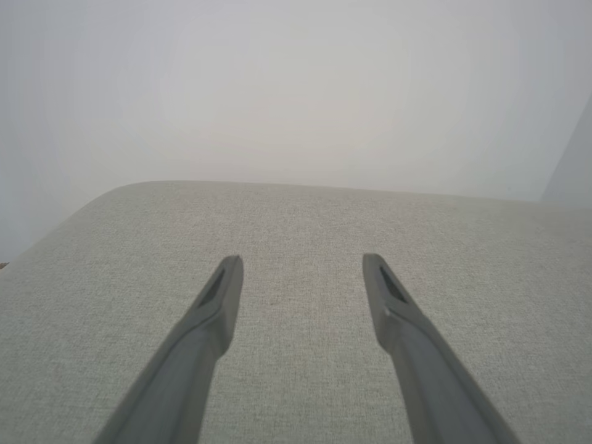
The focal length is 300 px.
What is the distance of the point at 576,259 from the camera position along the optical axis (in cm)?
34.4

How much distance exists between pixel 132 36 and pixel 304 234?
55.8cm

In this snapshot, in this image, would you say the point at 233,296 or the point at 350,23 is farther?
the point at 350,23

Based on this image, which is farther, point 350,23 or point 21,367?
point 350,23

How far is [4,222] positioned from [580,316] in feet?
3.919

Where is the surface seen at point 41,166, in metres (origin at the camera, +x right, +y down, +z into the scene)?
(-0.614, -0.135, 0.736)

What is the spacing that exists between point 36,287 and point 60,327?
79 mm

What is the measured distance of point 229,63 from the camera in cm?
63.0

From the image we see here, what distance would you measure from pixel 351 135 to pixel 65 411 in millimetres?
662

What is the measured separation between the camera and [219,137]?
27.65 inches

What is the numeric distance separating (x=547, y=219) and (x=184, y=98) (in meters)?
0.717

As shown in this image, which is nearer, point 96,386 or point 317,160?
point 96,386

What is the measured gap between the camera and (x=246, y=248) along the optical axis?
0.344 m

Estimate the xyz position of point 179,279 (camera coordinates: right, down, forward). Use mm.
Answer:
(-115, 57, 300)

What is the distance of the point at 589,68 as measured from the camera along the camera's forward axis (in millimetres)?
610

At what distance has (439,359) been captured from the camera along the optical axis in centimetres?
6.1

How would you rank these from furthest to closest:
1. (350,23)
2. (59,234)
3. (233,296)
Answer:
(350,23) > (59,234) > (233,296)

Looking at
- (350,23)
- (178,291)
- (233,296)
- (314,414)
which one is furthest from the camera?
(350,23)

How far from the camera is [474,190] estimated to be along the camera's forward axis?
75.3 centimetres

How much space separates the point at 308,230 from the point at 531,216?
14.07 inches

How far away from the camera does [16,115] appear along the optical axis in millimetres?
679

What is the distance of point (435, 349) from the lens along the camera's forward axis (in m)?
0.064

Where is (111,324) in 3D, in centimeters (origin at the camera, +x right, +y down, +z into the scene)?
(-15.6, 8.6, 25.4)
